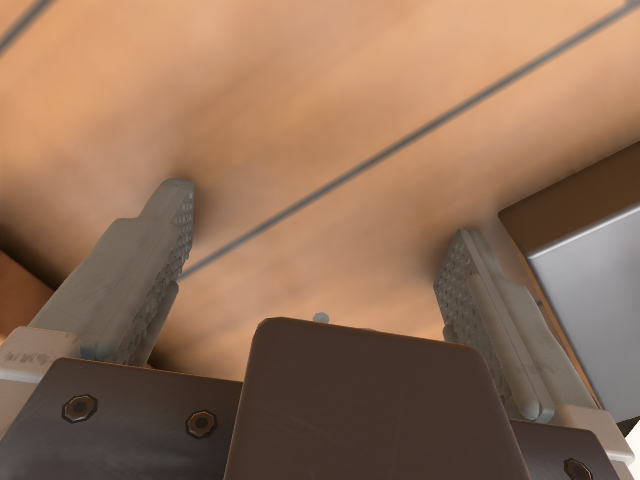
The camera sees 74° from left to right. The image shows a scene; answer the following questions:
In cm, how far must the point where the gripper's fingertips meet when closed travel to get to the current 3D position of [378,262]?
2.4

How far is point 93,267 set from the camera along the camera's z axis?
102mm

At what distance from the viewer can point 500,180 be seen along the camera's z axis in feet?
0.47

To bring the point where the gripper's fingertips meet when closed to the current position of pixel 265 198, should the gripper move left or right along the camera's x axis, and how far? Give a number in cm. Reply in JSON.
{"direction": "left", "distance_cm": 2.0}

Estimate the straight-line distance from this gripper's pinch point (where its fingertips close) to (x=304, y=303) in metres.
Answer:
0.03

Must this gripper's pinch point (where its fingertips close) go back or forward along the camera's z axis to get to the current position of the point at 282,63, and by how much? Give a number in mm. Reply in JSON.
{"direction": "back", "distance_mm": 33}

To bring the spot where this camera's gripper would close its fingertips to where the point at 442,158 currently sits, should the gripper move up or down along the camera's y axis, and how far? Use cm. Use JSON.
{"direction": "up", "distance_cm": 2.6}

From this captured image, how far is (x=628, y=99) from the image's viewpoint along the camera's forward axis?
0.13 meters

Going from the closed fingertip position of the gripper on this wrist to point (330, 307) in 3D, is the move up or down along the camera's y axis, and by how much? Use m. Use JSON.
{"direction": "down", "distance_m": 0.029}

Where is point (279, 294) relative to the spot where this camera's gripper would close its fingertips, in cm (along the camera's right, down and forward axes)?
(-1.7, 2.3, 1.6)

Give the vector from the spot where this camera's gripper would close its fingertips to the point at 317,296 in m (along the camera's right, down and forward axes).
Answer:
(-0.002, 0.024, 0.016)

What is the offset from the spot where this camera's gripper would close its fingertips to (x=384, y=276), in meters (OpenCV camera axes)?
(0.024, 0.015, 0.010)

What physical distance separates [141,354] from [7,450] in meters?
0.06

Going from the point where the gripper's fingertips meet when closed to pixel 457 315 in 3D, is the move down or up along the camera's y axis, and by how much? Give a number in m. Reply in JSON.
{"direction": "down", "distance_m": 0.026}

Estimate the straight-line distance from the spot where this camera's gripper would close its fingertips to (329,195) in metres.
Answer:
0.02

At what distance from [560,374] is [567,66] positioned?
87 millimetres

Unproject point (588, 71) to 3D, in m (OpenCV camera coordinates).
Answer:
(0.078, -0.049, 0.125)

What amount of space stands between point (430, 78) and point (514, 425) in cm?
9.6

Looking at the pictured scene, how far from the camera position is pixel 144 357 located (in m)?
0.11

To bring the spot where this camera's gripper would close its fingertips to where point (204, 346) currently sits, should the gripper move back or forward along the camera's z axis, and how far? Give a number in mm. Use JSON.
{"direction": "forward", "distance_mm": 33}
